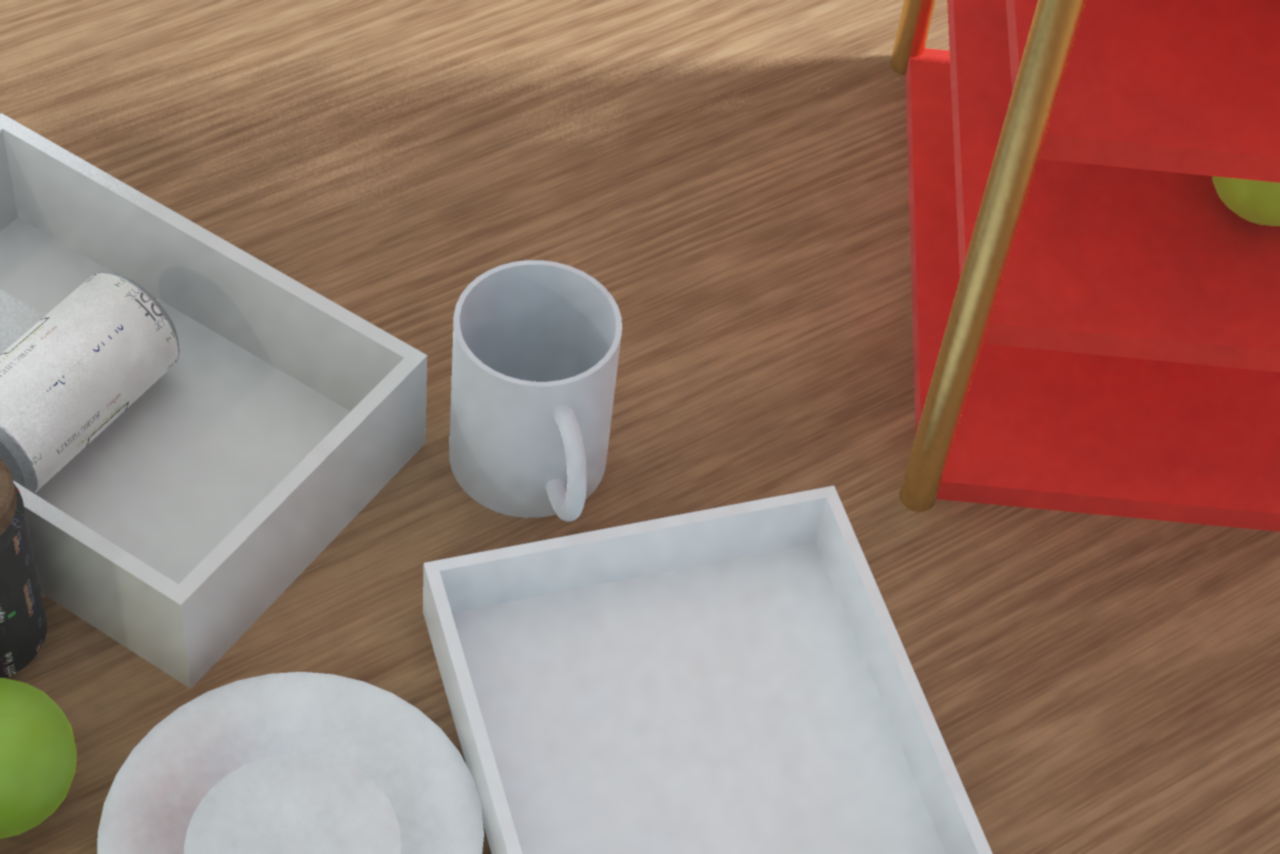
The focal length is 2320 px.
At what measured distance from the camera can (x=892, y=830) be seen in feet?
3.807

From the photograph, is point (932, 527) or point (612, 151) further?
point (612, 151)

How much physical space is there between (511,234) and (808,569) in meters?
0.293

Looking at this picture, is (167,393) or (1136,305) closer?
(1136,305)

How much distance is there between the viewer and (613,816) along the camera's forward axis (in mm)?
1152

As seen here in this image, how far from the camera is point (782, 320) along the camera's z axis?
4.511 ft

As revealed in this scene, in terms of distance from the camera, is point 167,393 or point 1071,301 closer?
point 1071,301

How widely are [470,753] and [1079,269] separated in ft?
1.321

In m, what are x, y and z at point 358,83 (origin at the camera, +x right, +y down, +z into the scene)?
(-0.178, -0.218, 1.472)

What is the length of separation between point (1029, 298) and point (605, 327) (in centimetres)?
22.3

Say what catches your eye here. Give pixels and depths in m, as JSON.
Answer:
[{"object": "mug", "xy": [531, 423], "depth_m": 1.204}]

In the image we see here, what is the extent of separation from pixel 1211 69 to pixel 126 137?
0.664 meters

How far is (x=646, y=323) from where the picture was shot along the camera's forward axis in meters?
1.364

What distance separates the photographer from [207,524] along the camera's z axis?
1243 millimetres

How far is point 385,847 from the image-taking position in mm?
1129

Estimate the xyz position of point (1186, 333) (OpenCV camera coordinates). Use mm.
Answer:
(280, -48, 1192)

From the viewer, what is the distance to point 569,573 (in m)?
1.223

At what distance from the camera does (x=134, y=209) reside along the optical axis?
129.1cm
